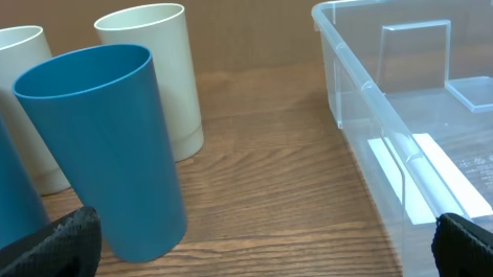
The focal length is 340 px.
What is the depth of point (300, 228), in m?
0.298
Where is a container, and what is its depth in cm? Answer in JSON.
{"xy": [465, 65], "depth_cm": 46.6}
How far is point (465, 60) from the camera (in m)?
0.460
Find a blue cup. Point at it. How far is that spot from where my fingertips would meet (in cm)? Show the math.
Where the fingertips would meet: pixel (267, 224), depth ≈ 9.5 cm
Blue cup: pixel (86, 93), depth ≈ 20.0 cm
Ahead = object depth − fingertip depth = 20.0 − 9.5 = 10.5 cm
Right of the fingertips ≈ -10.8 cm
Down from the fingertips ≈ -4.0 cm
Straight-line distance = √(ahead² + right² + down²) = √(10.5² + (-10.8)² + (-4.0)²) = 15.6 cm
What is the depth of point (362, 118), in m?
0.270
